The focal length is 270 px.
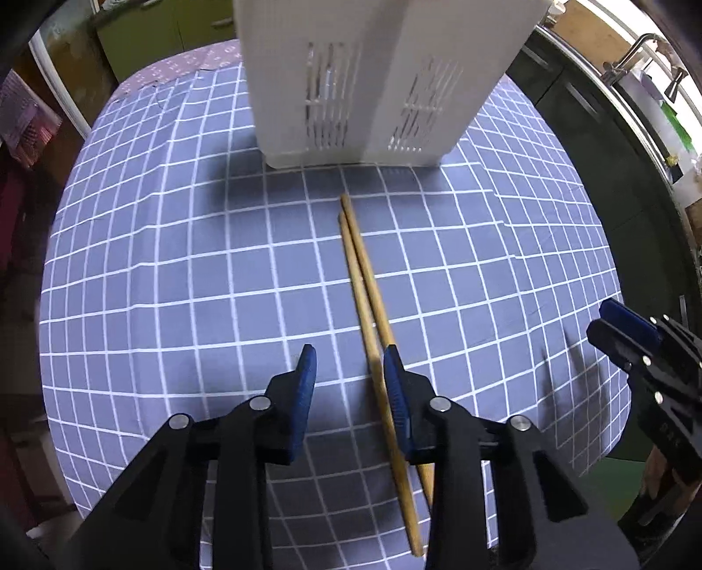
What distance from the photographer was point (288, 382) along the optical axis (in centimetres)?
9.1

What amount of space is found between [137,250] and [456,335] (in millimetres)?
218

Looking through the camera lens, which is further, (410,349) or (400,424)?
(410,349)

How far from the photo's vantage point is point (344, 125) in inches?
5.34

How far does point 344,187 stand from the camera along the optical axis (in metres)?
0.171

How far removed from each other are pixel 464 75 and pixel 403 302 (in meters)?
0.136

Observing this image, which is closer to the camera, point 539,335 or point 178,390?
point 178,390

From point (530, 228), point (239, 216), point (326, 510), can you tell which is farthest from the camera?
point (530, 228)

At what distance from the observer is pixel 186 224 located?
0.151 meters

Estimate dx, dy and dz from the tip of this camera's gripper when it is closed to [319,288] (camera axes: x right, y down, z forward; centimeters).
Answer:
(-1.6, -3.4, 2.1)

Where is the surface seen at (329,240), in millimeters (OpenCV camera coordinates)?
(-11, -28, 160)

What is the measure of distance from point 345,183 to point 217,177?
9.1 centimetres

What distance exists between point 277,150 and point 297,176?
2.5 centimetres

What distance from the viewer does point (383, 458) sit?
0.430ft

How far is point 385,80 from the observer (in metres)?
0.105

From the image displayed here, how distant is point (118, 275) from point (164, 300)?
0.160ft

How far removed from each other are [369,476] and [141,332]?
0.533 ft

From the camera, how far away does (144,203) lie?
0.151 m

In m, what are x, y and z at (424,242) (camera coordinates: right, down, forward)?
(0.049, -0.029, 0.168)

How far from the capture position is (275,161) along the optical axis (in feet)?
0.526

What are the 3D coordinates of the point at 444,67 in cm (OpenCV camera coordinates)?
(4.8, -11.0, 9.5)

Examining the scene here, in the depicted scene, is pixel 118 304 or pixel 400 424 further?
pixel 118 304

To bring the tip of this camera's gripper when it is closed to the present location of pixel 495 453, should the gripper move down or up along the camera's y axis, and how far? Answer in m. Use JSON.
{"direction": "down", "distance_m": 0.017}

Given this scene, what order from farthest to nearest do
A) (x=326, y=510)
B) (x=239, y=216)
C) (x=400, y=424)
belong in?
1. (x=239, y=216)
2. (x=326, y=510)
3. (x=400, y=424)

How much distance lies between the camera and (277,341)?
14.1cm

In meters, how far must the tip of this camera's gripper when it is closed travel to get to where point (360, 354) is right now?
0.016

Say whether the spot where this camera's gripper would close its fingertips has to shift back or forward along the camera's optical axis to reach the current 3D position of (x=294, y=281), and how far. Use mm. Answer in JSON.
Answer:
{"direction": "forward", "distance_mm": 21}
